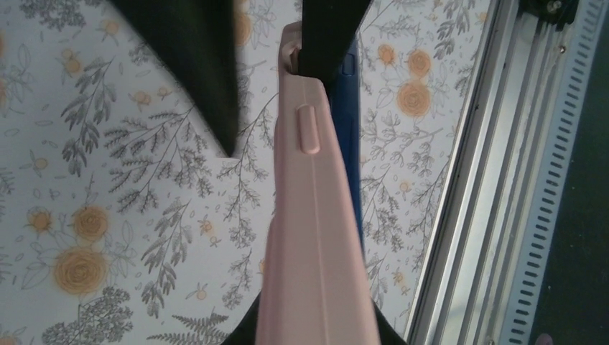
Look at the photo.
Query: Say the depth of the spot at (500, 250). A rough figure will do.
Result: It's roughly 35 centimetres from the lens.
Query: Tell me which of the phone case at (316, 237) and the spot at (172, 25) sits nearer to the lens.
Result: The closer one is the phone case at (316, 237).
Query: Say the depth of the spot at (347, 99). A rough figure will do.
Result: 9 centimetres or so.
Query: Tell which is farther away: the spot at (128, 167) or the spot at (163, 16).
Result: It would be the spot at (128, 167).
